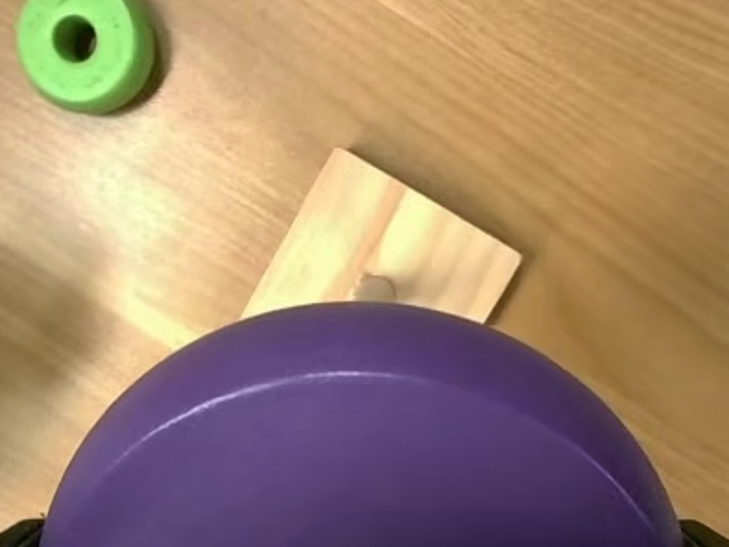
Input: Find the depth of the surface at (218, 178). (in inches) Roughly is fine.
Output: 12 in
Input: What's the distance to the pale wooden peg at (373, 287) from the camera position? (in inches) Roughly is fine.
Output: 11 in
Input: Is the surface at (637, 39) or the surface at (635, 516) the nearer one?
Output: the surface at (635, 516)
Input: What's the camera depth reading for the surface at (85, 17)? (in inches) Roughly is fine.
Output: 11 in
Input: From the camera's viewpoint, is the surface at (209, 132) closer in than the surface at (253, 388)? (Y/N)
Output: N
Input: From the camera, how far is the surface at (702, 109)? (in inches) Roughly is fine.
Output: 11 in
